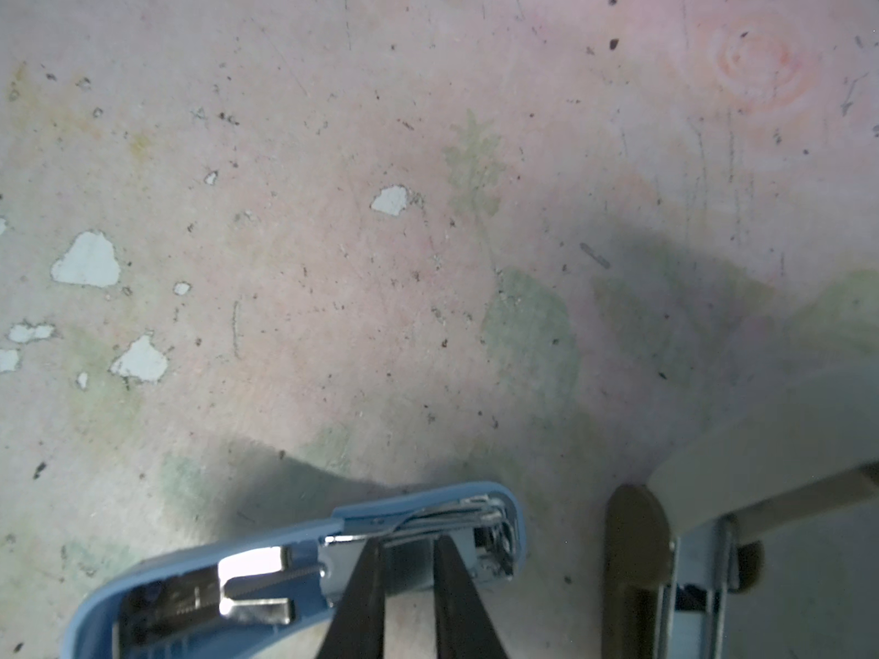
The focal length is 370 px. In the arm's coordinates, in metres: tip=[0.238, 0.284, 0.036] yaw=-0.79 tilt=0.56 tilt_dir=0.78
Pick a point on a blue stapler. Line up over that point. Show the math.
Blue stapler: pixel (267, 564)
Going straight down, the gripper lands at: (399, 543)
Offset right in the picture ~ -0.035 m
Offset up in the picture ~ -0.004 m
Picture right, in the arm's axes = (cos(yaw), sin(yaw)) = (cos(-0.79), sin(-0.79)) = (0.704, -0.710)
Picture up, in the arm's axes = (-sin(yaw), cos(yaw)) = (0.710, 0.704)
Move = offset right * picture right + offset up * picture up = -0.035 * (0.704, -0.710) + (-0.004) * (0.710, 0.704) = (-0.027, 0.022) m
Goal = tip + move = (0.238, 0.284) + (-0.027, 0.022) = (0.211, 0.306) m
Distance to move = sqrt((-0.027)**2 + 0.022**2) = 0.035 m
Lined up already (within 0.02 m)? 0.035 >= 0.02, so no
